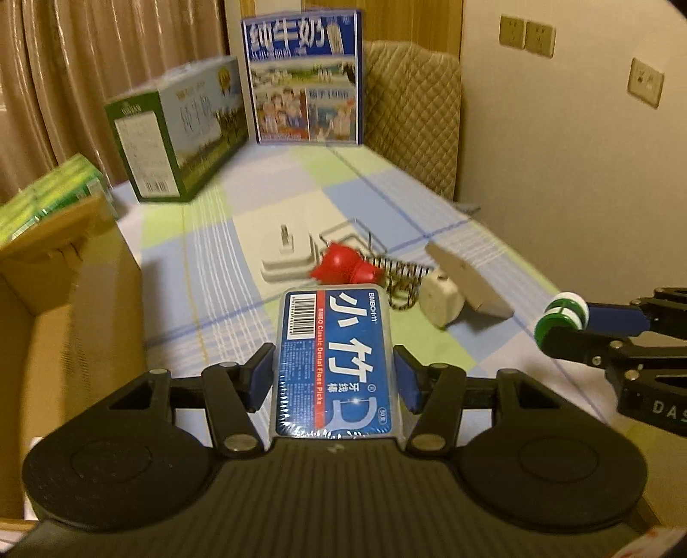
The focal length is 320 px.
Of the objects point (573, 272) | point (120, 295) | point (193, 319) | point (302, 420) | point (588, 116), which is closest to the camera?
point (302, 420)

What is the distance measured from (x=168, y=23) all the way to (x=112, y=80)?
34.0cm

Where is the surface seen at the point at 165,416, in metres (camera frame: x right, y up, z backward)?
(-0.041, -0.035, -0.064)

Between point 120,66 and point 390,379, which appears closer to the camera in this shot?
point 390,379

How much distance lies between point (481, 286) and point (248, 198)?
36.4 cm

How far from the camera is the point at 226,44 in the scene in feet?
3.499

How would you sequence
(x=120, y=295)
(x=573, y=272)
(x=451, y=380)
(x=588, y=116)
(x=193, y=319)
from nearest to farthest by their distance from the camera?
(x=451, y=380), (x=120, y=295), (x=193, y=319), (x=588, y=116), (x=573, y=272)

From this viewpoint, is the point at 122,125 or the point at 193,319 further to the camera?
the point at 122,125

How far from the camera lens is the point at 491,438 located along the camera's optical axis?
5.4 cm

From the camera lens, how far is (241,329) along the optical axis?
312 mm

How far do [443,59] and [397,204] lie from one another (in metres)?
0.551

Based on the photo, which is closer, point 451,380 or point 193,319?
point 451,380

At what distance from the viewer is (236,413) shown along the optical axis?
0.237 feet

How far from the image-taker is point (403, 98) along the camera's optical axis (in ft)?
2.307

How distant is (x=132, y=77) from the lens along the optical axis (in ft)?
3.118

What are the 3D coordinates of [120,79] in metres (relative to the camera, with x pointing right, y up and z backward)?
(-0.908, 0.811, -0.934)

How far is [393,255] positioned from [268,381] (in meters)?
0.285

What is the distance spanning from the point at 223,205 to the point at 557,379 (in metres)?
0.502

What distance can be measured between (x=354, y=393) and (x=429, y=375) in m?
0.032

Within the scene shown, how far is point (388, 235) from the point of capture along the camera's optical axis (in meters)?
0.410

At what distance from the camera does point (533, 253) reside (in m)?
0.844

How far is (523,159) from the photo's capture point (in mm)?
750

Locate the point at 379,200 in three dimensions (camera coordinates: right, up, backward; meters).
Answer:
(0.065, 0.107, -0.468)
